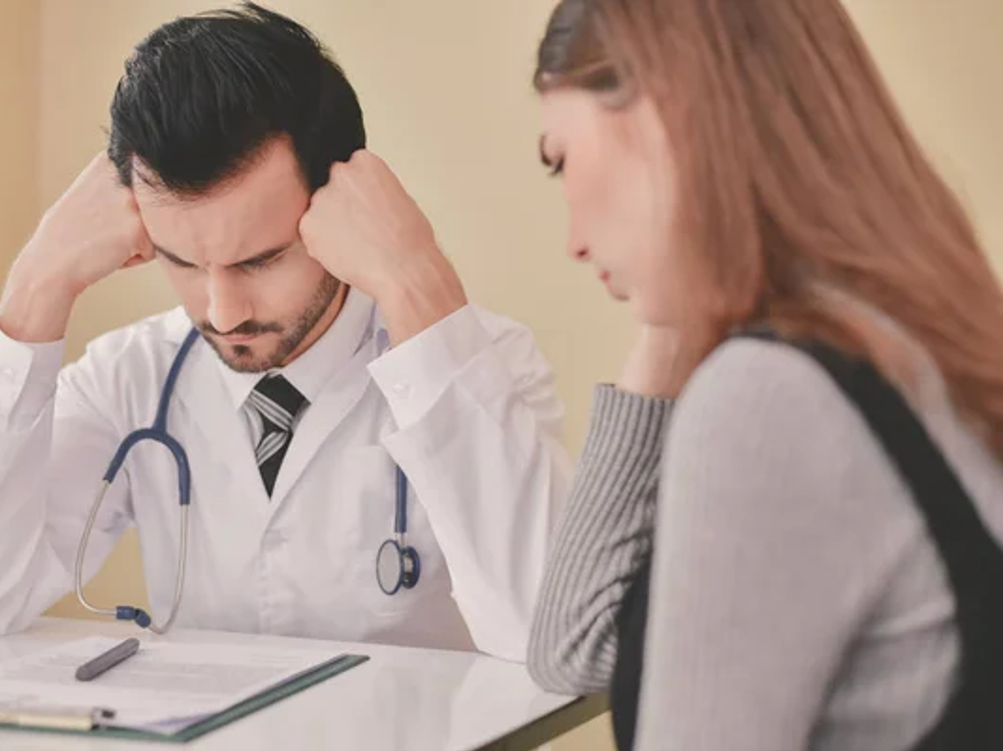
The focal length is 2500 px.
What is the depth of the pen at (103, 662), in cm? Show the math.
Edge pixels: (75, 679), (139, 642)
Actual size parallel to the image plane: about 5.4 cm
Size in pixels = sqrt((139 - 75)^2 + (679 - 642)^2) = 74 px
Depth = focal length * actual size / size in pixels = 2500 * 5.4 / 74 = 182.4 cm
